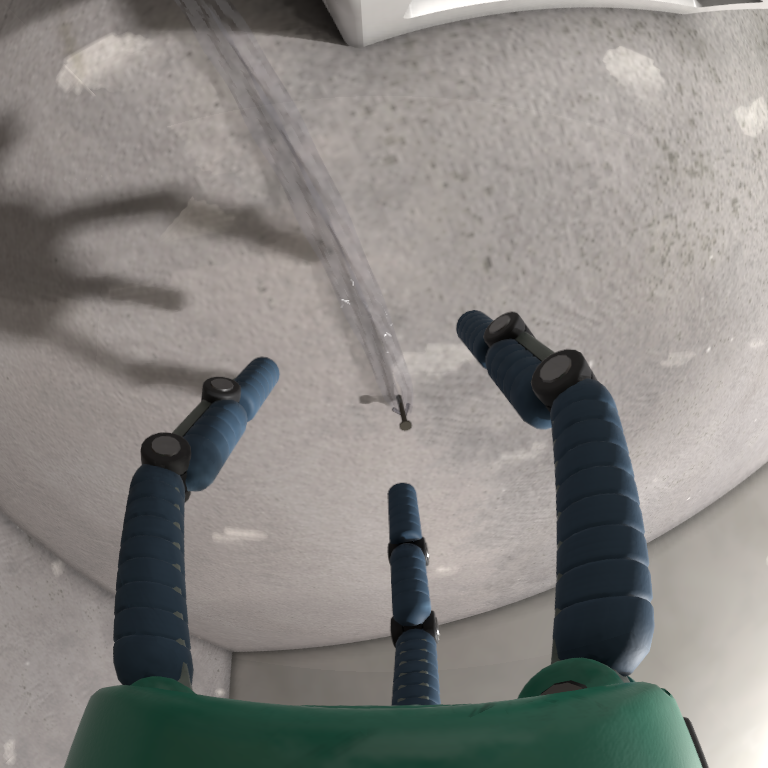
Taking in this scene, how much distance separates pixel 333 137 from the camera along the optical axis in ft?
0.562

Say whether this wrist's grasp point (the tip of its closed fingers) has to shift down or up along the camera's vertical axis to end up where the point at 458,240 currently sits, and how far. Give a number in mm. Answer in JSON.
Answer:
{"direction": "up", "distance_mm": 102}

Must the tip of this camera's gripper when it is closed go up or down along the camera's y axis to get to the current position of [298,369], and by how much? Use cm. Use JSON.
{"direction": "up", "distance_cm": 2.3}

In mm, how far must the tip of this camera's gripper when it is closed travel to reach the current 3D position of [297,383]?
116

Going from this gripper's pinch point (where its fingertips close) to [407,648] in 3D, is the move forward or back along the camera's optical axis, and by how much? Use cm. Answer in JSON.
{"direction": "back", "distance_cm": 5.8}

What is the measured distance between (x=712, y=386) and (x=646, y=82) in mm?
353

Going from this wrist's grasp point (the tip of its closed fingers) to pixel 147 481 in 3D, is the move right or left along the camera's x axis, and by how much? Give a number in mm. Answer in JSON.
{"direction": "left", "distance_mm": 57}

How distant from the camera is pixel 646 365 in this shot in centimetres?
28.9

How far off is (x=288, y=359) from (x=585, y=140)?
0.255 meters

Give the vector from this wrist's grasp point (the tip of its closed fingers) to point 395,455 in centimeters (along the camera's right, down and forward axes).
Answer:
(1.2, 5.0, 15.2)

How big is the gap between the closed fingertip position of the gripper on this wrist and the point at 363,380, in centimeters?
10.4

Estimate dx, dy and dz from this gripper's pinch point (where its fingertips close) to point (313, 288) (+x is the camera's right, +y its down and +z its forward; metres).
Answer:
(-0.042, -0.073, 0.058)

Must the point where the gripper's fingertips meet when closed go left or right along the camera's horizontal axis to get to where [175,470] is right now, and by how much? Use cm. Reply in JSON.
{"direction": "left", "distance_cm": 5.3}

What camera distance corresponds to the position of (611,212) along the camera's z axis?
205mm

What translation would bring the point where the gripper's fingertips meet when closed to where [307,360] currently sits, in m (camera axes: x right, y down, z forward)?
(-0.052, -0.029, 0.088)

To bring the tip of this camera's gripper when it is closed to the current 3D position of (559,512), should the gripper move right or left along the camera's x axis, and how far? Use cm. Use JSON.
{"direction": "right", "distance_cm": 3.3}

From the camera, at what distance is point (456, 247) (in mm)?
217

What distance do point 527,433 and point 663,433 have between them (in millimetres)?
213

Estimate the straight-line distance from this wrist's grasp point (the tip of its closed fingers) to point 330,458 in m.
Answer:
0.162

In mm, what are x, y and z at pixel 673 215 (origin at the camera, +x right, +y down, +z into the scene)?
(229, -133, 205)
